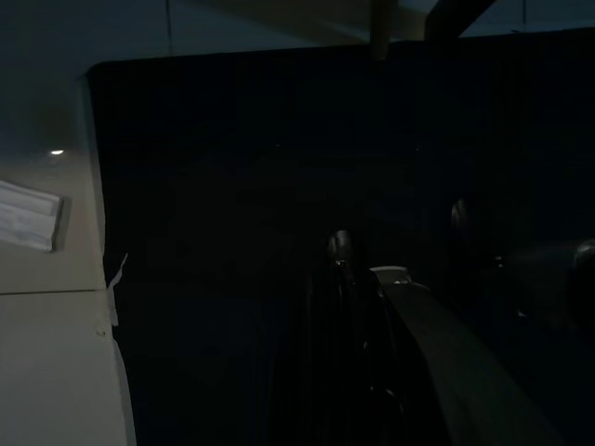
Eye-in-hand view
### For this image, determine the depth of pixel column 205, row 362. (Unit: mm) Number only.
665

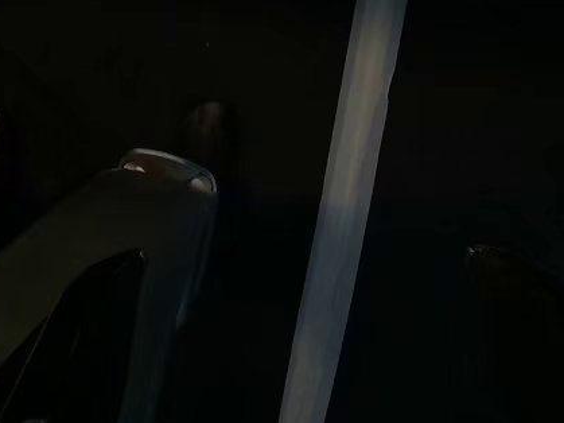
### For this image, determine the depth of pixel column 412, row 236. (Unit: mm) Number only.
694

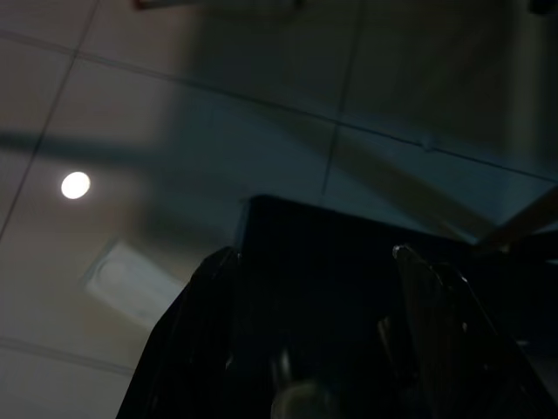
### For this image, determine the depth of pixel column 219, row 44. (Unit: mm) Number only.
813

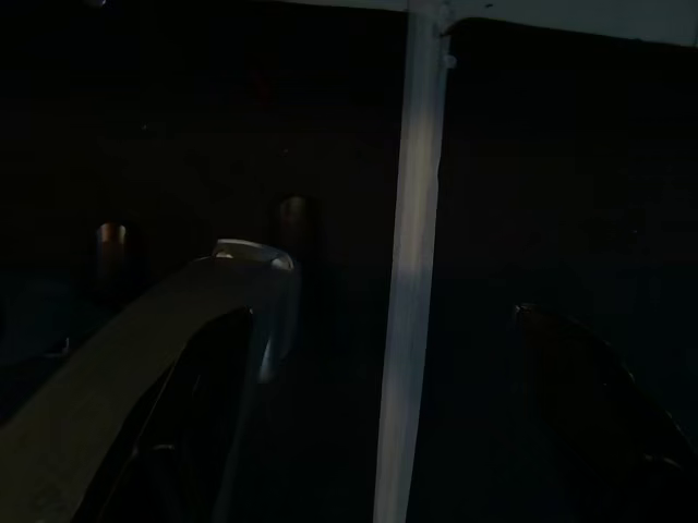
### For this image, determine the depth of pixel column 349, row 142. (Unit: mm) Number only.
627

